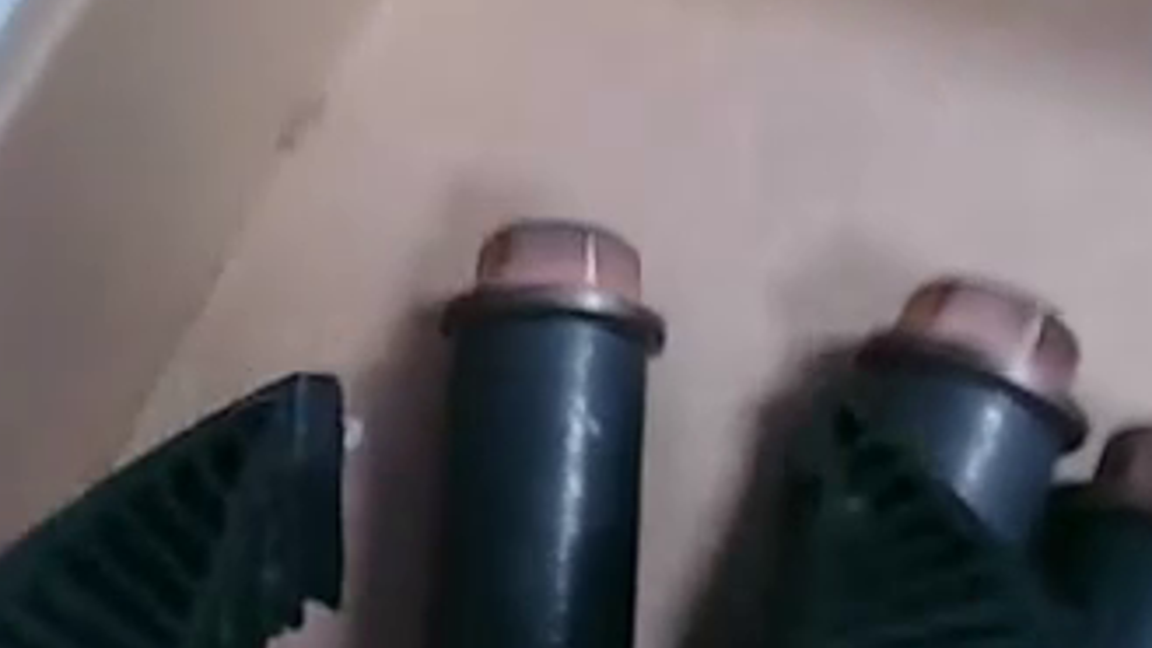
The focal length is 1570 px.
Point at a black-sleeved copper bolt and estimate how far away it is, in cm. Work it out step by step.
Location: (554, 327)
Opposite edges: (436, 628), (632, 636)
Size in the image = sqrt((632 - 436)^2 + (636 - 628)^2) = 196 px
Physical size: about 1.7 cm
Distance = focal length * physical size / size in the image = 1570 * 1.7 / 196 = 13.6 cm
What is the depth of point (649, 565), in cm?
15.0
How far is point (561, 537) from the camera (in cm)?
13.5
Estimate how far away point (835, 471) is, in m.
0.120
